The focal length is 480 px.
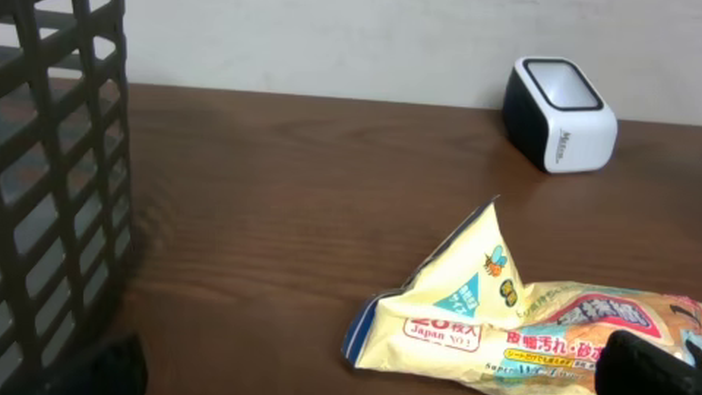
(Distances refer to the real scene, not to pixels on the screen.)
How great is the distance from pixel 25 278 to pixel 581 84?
51.7 cm

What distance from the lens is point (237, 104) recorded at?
0.559 meters

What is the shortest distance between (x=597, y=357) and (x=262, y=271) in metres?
0.215

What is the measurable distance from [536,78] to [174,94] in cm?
41.2

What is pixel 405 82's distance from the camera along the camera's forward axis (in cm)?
59.7

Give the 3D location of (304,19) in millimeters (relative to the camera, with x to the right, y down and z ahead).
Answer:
(-53, -207, 551)

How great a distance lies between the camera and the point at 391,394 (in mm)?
267

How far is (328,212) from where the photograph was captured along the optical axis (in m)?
0.401

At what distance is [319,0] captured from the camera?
0.540 meters

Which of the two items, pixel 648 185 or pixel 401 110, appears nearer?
pixel 648 185

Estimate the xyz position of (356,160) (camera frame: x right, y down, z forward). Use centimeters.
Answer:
(0.6, -3.8, 47.8)

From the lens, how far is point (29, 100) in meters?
0.170

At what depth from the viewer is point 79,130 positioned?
0.202 metres

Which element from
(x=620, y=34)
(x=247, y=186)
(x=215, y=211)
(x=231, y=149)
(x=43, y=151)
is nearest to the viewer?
(x=43, y=151)

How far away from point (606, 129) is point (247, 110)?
0.387 metres

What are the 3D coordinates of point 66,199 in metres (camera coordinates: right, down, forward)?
(-0.117, 0.001, 0.198)

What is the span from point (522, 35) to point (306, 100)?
0.276 m

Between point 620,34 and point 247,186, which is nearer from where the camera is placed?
point 247,186

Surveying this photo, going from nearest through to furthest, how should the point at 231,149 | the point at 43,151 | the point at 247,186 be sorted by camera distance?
the point at 43,151
the point at 247,186
the point at 231,149

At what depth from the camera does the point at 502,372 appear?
0.237m

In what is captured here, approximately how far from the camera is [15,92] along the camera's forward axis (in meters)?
0.165

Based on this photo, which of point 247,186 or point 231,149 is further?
point 231,149

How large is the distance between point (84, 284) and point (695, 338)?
320 millimetres
